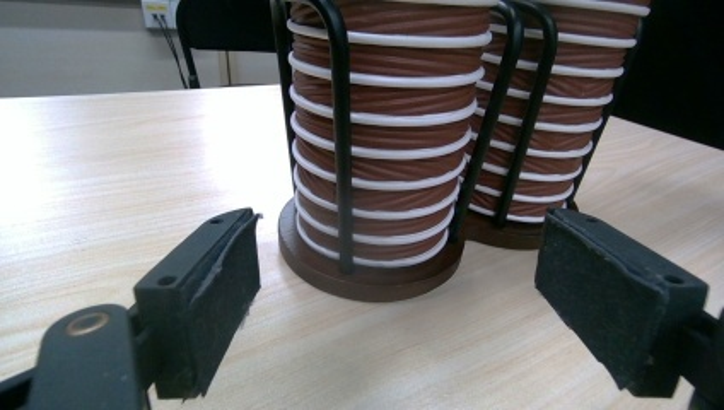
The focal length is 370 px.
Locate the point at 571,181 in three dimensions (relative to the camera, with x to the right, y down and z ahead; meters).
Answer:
(0.123, -0.013, 0.215)

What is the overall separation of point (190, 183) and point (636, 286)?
0.258 m

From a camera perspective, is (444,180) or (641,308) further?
(444,180)

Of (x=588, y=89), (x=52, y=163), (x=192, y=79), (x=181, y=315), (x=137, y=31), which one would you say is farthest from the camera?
(x=137, y=31)

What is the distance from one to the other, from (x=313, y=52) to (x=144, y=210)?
0.503 ft

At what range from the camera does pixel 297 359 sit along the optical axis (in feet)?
0.481

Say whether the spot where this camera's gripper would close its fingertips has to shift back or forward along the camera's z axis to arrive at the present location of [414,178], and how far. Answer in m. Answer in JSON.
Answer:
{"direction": "forward", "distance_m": 0.043}

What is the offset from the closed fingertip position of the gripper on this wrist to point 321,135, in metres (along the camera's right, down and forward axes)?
(-0.027, -0.035, 0.041)

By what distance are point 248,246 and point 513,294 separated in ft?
0.486

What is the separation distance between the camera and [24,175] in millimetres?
248

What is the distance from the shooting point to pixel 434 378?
14.5cm

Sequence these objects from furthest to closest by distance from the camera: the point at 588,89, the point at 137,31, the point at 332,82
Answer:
the point at 137,31, the point at 588,89, the point at 332,82

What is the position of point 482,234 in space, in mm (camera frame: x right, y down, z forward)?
(73, 18, 220)

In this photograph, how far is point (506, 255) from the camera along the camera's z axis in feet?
0.705

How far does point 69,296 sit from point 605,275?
0.203 m

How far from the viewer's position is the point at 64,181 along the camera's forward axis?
0.805ft

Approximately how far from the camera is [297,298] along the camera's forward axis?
0.175 metres

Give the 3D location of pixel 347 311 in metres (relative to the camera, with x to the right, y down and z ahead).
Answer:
(-0.006, 0.049, 0.170)

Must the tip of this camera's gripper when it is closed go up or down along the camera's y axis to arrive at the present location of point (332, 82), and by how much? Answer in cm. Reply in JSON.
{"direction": "up", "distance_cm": 5.0}

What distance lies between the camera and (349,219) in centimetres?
15.9

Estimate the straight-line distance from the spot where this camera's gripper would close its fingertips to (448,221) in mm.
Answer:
79

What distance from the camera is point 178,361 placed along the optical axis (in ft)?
0.212

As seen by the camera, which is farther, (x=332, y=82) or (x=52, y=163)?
(x=52, y=163)

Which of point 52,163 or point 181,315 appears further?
point 52,163

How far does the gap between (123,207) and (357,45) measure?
0.601 ft

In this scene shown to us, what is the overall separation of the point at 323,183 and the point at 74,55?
1441 mm

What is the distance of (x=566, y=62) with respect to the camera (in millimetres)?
176
